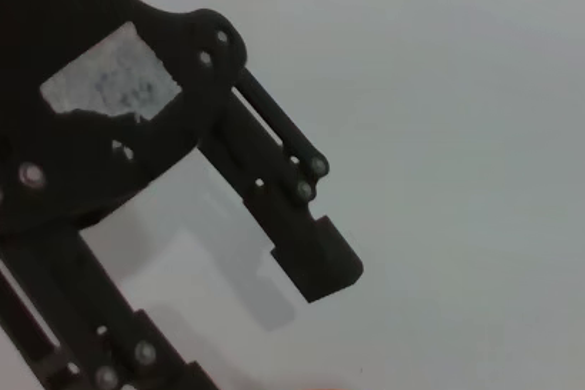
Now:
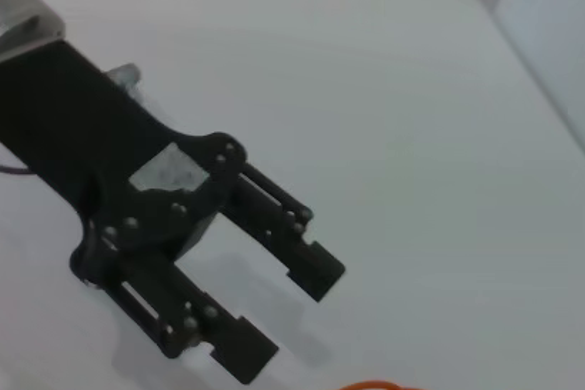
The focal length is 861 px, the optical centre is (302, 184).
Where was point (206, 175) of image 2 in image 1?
[176, 89]
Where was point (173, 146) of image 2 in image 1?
[129, 29]
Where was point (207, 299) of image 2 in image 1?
[142, 326]
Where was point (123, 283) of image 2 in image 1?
out of view
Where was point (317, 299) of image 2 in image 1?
[310, 299]
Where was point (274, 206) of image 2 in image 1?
[273, 146]
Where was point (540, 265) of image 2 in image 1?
[567, 206]
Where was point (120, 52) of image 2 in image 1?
out of view
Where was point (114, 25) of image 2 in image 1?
out of view
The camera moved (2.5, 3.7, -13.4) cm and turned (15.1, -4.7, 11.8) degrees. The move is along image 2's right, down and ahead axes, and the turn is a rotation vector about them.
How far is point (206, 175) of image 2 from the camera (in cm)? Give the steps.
Match in image 1: (176, 89)
Lens distortion: small
With the camera's turn undone = (176, 89) rotated by (-15.1, 4.7, -11.8) degrees = (253, 336)
Disparity in y = 336 - 175 = 161 px
Pixels from centre = 336 - 184 = 152 px
Depth = (focal length × move down - pixels from centre × move ahead) / disparity = (861 × 3.7 - 152 × (-13.4)) / 161 = (3185.7 - (-2036.8)) / 161 = 5222.5 / 161 = 32.4 cm
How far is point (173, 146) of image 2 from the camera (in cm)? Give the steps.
Match in image 1: (129, 29)
Lens distortion: small
With the camera's turn undone = (129, 29) rotated by (-15.1, 4.7, -11.8) degrees = (198, 287)
Disparity in y = 287 - 146 = 141 px
Pixels from centre = 287 - 184 = 103 px
Depth = (focal length × move down - pixels from centre × move ahead) / disparity = (861 × 3.7 - 103 × (-13.4)) / 141 = (3185.7 - (-1380.2)) / 141 = 4565.9 / 141 = 32.4 cm
